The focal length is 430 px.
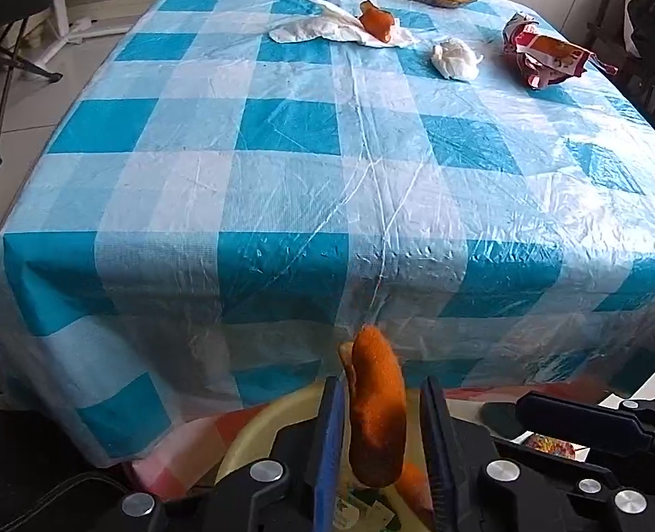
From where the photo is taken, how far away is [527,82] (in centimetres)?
30.4

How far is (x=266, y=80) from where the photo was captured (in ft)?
0.837

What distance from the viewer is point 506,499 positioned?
0.065 m

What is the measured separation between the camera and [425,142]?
23.2 centimetres

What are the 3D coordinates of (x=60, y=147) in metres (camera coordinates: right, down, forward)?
(-0.150, -0.066, 0.196)

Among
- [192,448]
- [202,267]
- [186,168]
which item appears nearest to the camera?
[202,267]

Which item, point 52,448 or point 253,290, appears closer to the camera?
point 253,290

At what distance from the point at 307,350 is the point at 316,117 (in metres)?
0.131

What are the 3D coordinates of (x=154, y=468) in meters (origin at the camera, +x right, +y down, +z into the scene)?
(-0.137, 0.151, 0.279)

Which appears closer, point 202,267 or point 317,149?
point 202,267

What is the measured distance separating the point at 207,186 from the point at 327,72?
13.8cm

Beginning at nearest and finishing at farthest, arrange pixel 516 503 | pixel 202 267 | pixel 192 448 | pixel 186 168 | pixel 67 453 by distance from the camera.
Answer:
pixel 516 503 < pixel 202 267 < pixel 186 168 < pixel 67 453 < pixel 192 448

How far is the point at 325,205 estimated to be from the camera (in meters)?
0.186

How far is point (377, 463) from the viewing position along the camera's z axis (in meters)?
0.112

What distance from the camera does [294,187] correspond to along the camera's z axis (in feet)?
0.626

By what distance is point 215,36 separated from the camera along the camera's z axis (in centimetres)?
29.6

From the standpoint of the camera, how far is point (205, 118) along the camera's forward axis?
0.727 feet

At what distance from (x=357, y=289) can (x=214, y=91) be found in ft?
0.511

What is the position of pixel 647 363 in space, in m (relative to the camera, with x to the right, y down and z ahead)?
(0.281, 0.085, 0.291)

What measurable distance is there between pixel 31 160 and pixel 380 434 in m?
1.051

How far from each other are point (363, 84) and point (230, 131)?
0.103m

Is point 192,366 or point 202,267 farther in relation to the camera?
point 192,366

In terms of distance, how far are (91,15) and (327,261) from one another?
1726 millimetres
